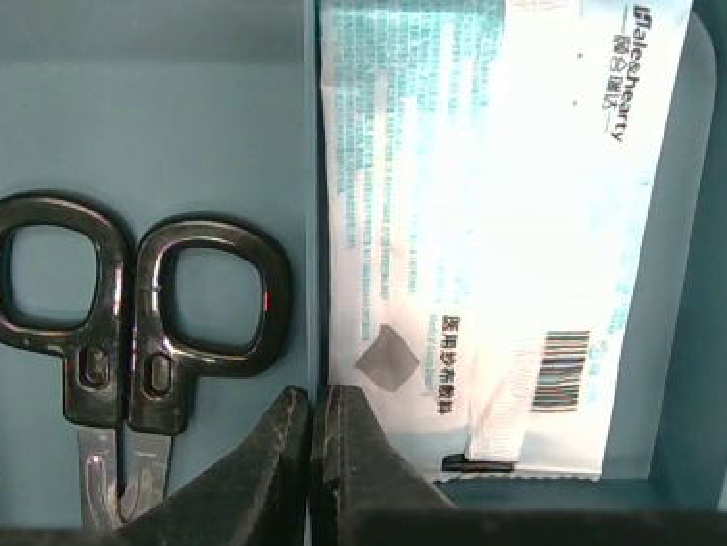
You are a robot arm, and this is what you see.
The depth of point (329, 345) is 6 inches.
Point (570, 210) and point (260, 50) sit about 2 inches from each other.
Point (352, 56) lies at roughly 5 inches from the camera.
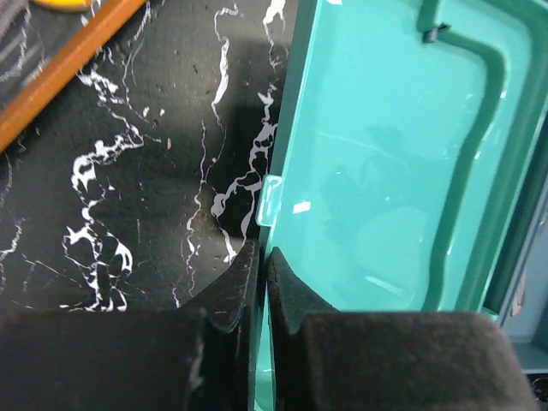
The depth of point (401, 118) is 7 inches.
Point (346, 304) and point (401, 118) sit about 4 inches from each other.
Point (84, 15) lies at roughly 9 inches from the camera.
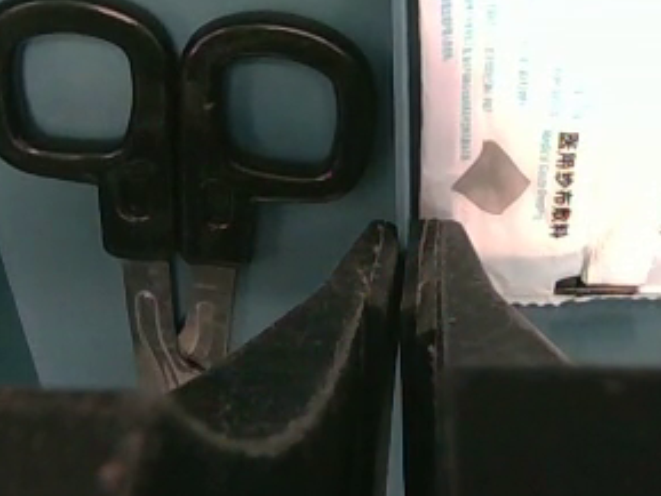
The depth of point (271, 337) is 4 inches.
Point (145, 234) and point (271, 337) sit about 3 inches from each other.
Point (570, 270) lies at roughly 6 inches from the camera.
